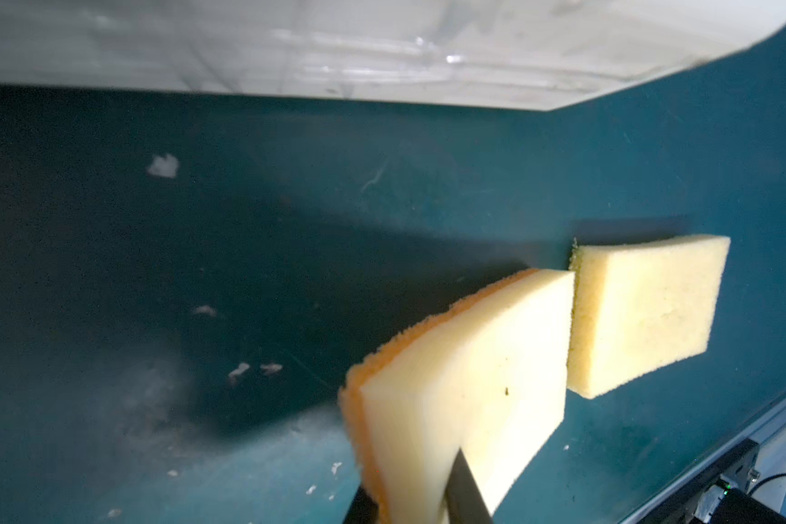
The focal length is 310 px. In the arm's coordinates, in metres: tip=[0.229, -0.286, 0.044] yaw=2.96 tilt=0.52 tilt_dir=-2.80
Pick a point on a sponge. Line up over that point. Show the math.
Sponge: at (646, 294)
Going straight down, the gripper lands at: (381, 391)
Gap right in the image ≈ 0.134 m
Gap up in the image ≈ 0.026 m
Image right, in the arm's axes = (cos(yaw), sin(yaw)) = (cos(2.96), sin(2.96)) = (-0.984, 0.181)
Image up, in the arm's axes = (-sin(yaw), cos(yaw)) = (-0.181, -0.984)
Move = gap right · image right + gap up · image up = 0.134 · (-0.984, 0.181) + 0.026 · (-0.181, -0.984) = (-0.137, -0.001) m
Target = tip + move = (0.229, -0.286) + (-0.137, -0.001) = (0.092, -0.287) m
Distance to move = √((-0.137)² + (-0.001)²) = 0.137 m
Already lined up (within 0.02 m)? 0.137 ≥ 0.02, so no
